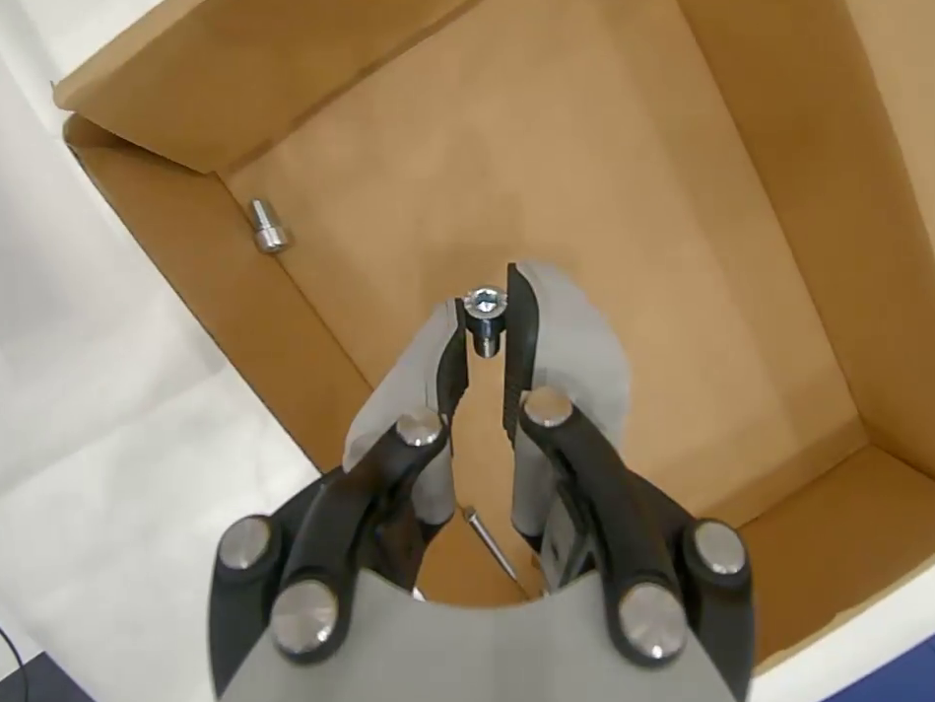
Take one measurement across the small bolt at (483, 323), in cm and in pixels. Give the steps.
True size ≈ 1.9 cm
Endpoints: (483, 287), (483, 358)
Apparent size = 358 − 287 = 71 px
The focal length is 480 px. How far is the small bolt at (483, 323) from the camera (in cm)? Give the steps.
Distance from the camera = focal length × true size / apparent size = 480 × 1.9 / 71 = 12.8 cm
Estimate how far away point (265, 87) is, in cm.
16.0
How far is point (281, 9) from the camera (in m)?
0.13
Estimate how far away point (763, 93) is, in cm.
18.8
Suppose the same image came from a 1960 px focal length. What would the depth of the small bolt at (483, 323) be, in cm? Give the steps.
Distance from the camera = focal length × true size / apparent size = 1960 × 1.9 / 71 = 52.5 cm
